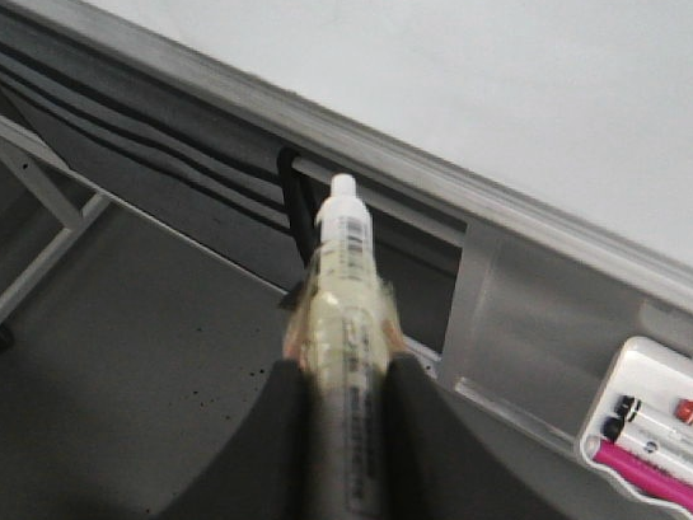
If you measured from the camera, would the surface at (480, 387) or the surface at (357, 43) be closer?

Between the surface at (480, 387) and the surface at (357, 43), the lens is nearest to the surface at (357, 43).

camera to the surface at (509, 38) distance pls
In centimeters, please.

The distance from the camera to the surface at (509, 38) is 24.6 centimeters.

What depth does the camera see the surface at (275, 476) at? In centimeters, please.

The surface at (275, 476) is at a depth of 7.7 centimeters.

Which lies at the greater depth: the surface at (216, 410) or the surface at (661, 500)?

When the surface at (216, 410) and the surface at (661, 500) are compared by camera distance, the farther is the surface at (216, 410).

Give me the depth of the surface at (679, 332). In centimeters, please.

From where the picture was taken, the surface at (679, 332) is about 35.6 centimeters away.

